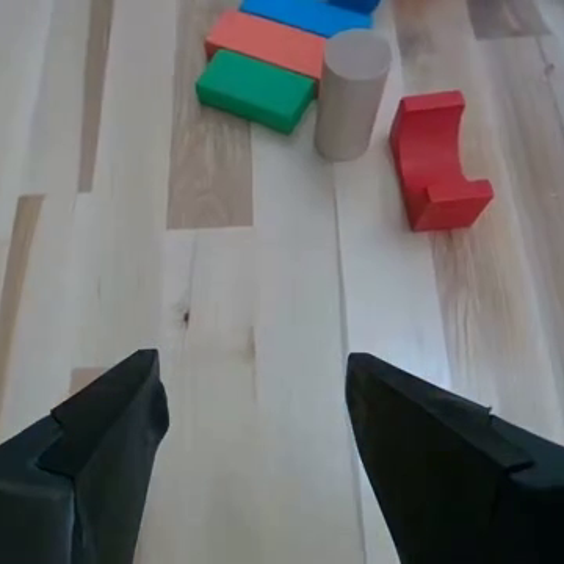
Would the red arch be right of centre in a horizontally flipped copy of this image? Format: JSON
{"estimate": "no"}
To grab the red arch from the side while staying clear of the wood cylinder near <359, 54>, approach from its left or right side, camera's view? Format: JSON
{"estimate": "right"}
